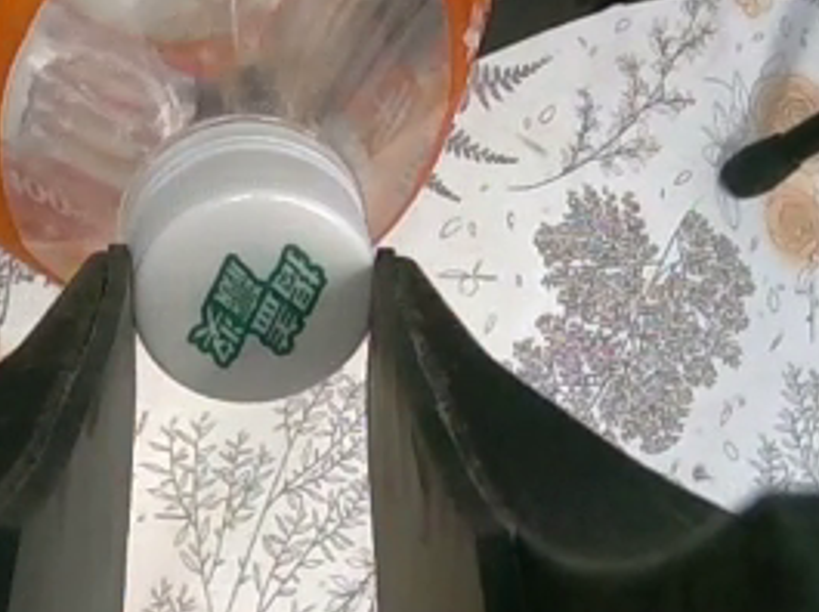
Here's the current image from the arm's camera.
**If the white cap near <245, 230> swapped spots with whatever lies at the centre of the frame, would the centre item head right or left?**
Left.

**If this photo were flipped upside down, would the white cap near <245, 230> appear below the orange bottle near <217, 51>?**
No.

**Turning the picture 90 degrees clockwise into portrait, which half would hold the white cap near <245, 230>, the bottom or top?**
Top.

